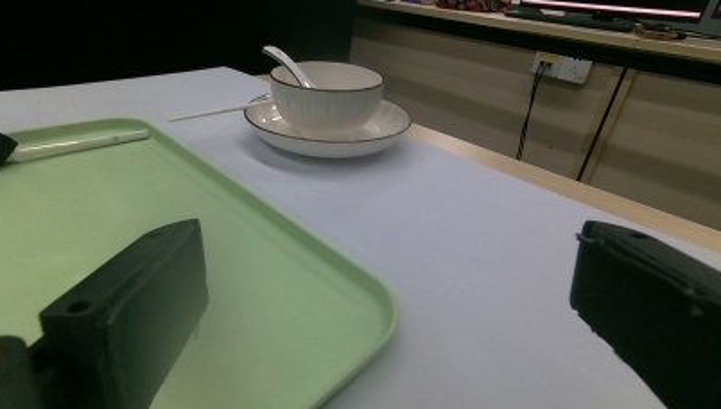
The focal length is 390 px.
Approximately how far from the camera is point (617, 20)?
1.254 metres

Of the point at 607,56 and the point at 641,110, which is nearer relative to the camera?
the point at 607,56

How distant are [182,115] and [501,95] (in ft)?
4.274

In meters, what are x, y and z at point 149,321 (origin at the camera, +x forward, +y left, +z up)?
(0.067, 0.037, -0.021)

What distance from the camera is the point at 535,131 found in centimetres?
144.6

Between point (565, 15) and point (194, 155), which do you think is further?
point (565, 15)

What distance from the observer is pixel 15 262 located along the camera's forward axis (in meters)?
0.225

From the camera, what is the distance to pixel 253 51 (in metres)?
1.008

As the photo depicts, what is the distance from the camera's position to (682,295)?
6.3 cm

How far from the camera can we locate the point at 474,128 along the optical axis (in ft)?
5.165

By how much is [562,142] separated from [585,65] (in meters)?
0.271

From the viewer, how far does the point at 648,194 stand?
1311 millimetres

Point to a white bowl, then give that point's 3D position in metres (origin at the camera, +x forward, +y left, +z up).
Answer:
(325, 94), at (0.349, 0.031, 0.099)

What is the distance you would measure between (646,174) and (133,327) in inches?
62.15

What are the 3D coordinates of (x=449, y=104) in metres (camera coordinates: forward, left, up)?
(1.604, -0.362, 0.407)

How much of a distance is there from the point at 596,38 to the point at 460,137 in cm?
62.7

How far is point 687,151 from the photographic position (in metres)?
1.205

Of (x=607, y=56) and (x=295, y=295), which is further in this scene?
(x=607, y=56)
